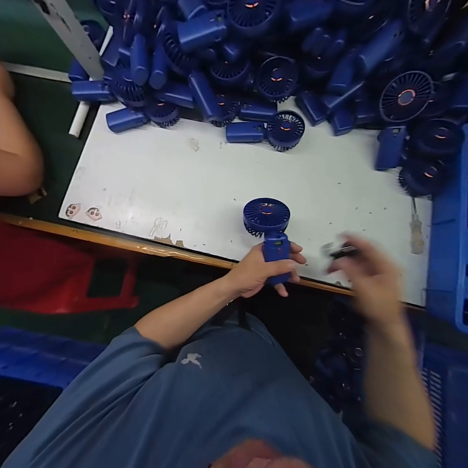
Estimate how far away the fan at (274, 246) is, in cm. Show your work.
Endpoints: (271, 198), (270, 285)
Real size: about 16.0 cm
Apparent size = sqrt((271 - 270)^2 + (285 - 198)^2) = 87 px
Focal length: about 200 px
Distance from the camera = focal length * real size / apparent size = 200 * 16.0 / 87 = 36.8 cm
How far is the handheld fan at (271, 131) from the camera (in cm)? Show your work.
Endpoints: (227, 142), (304, 123)
Real size: about 19.1 cm
Apparent size = sqrt((304 - 227)^2 + (142 - 123)^2) = 79 px
Distance from the camera = focal length * real size / apparent size = 200 * 19.1 / 79 = 48.4 cm
